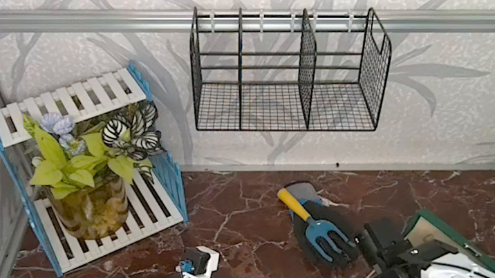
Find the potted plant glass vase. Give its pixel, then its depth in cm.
(86, 170), 88.1 cm
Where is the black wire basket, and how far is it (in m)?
(250, 71), 1.078 m
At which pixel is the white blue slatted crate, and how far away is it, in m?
(156, 202), 1.143 m
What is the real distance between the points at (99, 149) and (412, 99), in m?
0.684
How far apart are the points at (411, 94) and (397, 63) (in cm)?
9.0
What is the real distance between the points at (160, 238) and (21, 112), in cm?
36.9
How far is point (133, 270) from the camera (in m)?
1.049
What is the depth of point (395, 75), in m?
1.081
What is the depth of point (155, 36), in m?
1.011
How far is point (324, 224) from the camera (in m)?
1.102
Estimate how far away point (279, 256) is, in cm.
107.8
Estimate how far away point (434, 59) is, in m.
1.061
